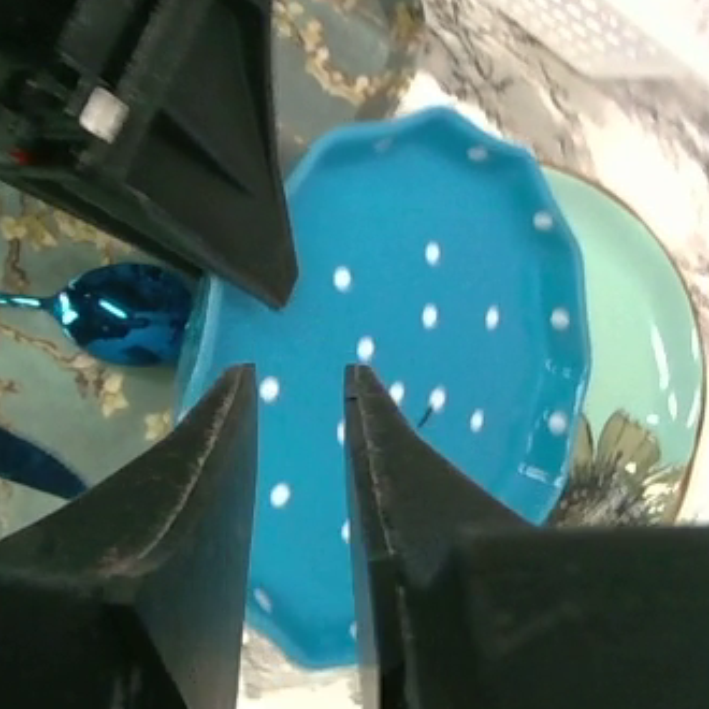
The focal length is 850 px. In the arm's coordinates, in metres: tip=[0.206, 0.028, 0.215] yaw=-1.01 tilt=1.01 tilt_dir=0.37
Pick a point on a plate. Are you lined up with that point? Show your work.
Plate: pixel (441, 258)
Spot straight below the gripper: (175, 375)
Error right in the picture ≈ 0.089 m
Error up in the picture ≈ 0.042 m
Picture right, in the arm's axes = (cos(yaw), sin(yaw)) = (cos(-1.01), sin(-1.01)) = (0.532, -0.847)
Picture up, in the arm's axes = (-sin(yaw), cos(yaw)) = (0.847, 0.532)
Move = error right × picture right + error up × picture up = 0.089 × (0.532, -0.847) + 0.042 × (0.847, 0.532) = (0.083, -0.053) m
Target = tip + move = (0.206, 0.028) + (0.083, -0.053) = (0.289, -0.025) m
Distance to move = √(0.083² + (-0.053)²) = 0.098 m
Lined up (within 0.02 m)? 0.098 ≥ 0.02, so no
